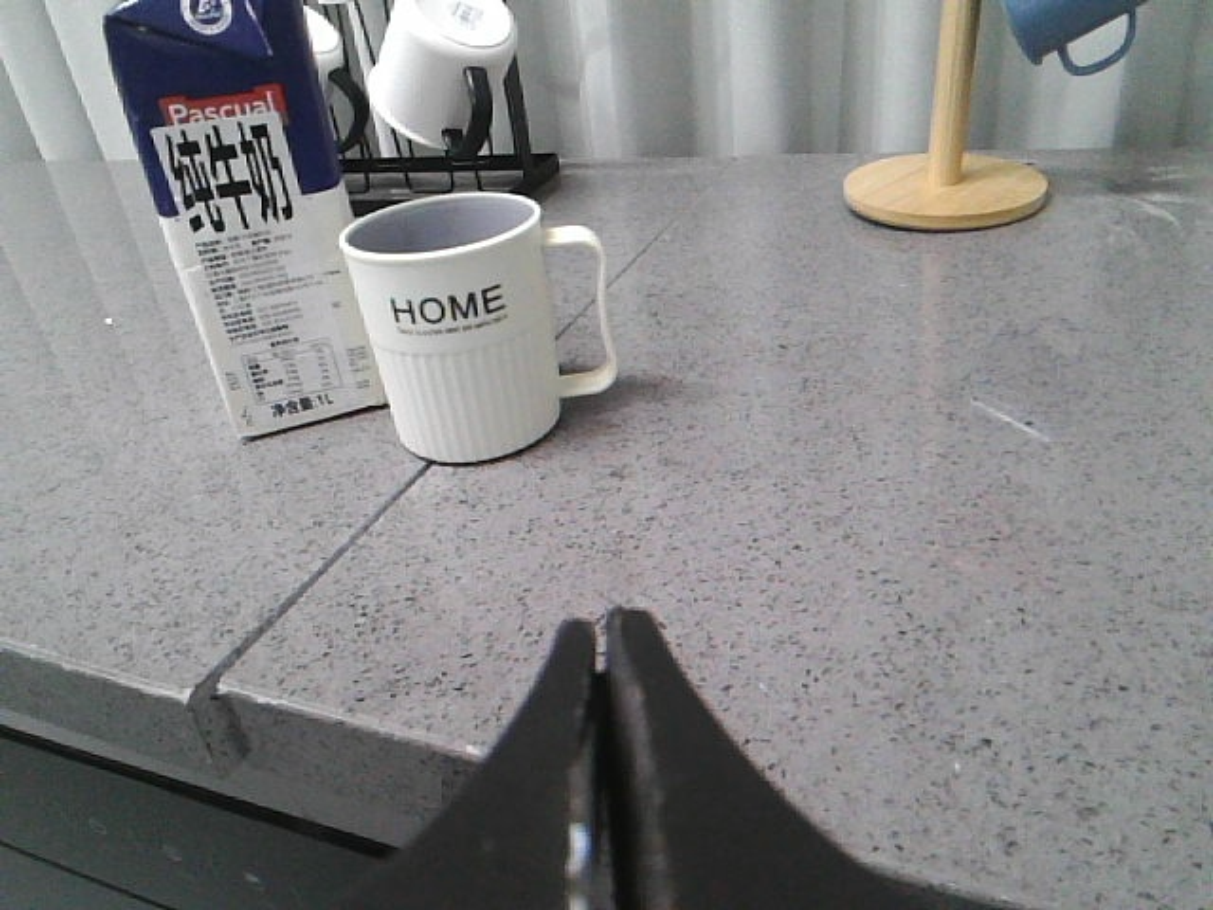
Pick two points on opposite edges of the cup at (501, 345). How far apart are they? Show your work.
Real span ≈ 11.5 cm
Opposite edges: (455, 194), (531, 443)
Apparent span = √((531 − 455)² + (443 − 194)²) = 260 px
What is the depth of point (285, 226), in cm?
40.1
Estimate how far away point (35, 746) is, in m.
0.354
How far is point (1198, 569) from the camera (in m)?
0.295
